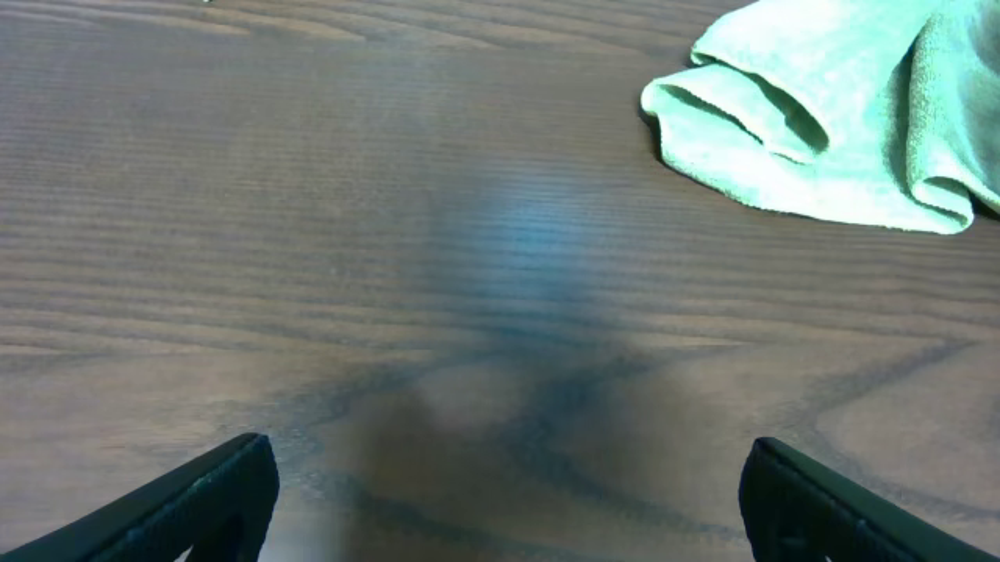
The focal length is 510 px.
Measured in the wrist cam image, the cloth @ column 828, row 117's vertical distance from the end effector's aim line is 3.5 centimetres up.
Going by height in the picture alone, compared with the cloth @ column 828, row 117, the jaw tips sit lower.
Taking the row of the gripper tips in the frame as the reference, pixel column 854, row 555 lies below it.
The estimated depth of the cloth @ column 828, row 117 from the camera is 25.2 centimetres.
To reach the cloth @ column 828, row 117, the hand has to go right.
